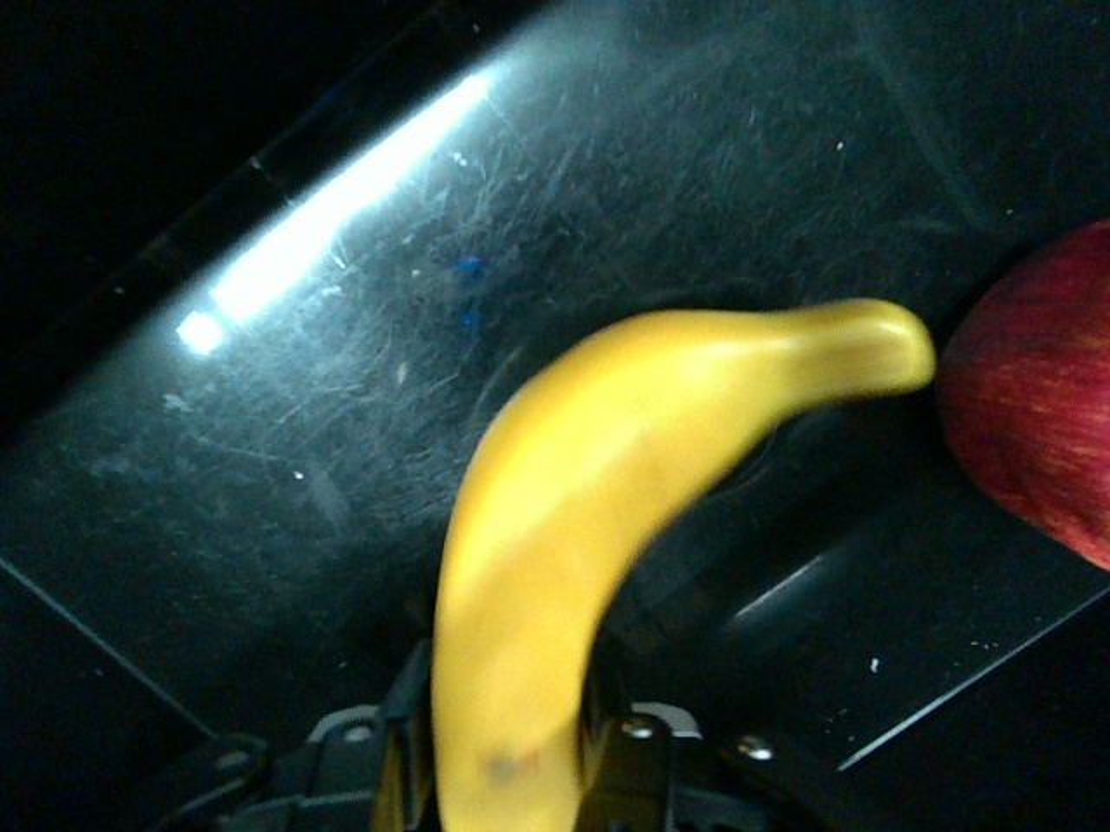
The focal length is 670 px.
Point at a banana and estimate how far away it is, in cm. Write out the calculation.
Pixel: (573, 520)
Endpoints: (433, 749), (781, 313)
Apparent size = sqrt((781 - 433)^2 + (749 - 313)^2) = 558 px
Real size: about 11.0 cm
Depth = focal length * real size / apparent size = 670 * 11.0 / 558 = 13.2 cm
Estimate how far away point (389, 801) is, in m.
0.104
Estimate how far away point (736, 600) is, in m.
0.175
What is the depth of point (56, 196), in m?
0.133
